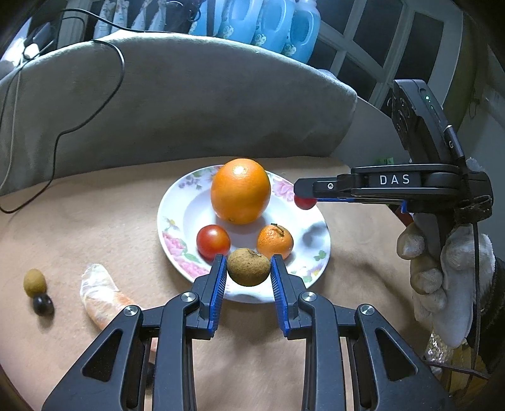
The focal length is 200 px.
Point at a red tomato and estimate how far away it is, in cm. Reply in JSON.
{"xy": [213, 242], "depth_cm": 16.6}
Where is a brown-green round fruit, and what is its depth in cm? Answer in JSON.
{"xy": [248, 267], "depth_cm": 10.9}
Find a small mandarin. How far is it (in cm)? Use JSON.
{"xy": [275, 241], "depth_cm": 17.8}
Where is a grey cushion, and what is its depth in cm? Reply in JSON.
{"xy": [177, 104], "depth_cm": 21.8}
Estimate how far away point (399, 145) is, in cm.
57.9
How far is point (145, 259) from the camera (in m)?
0.162
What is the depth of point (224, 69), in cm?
20.6
